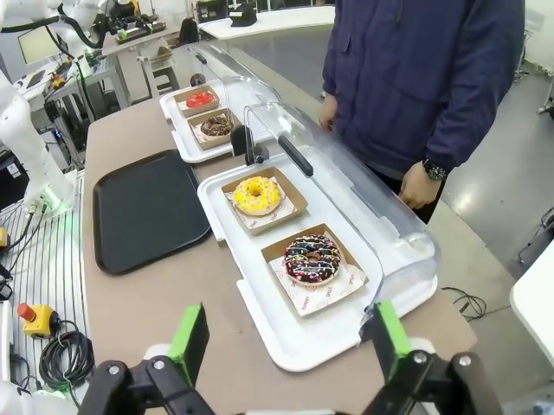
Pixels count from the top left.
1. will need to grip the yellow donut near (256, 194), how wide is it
9.4 centimeters
